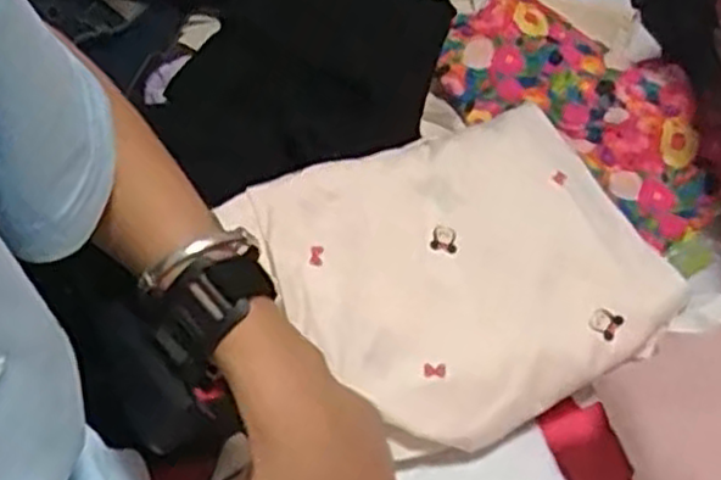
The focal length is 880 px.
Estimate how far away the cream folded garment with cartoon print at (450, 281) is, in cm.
57.1
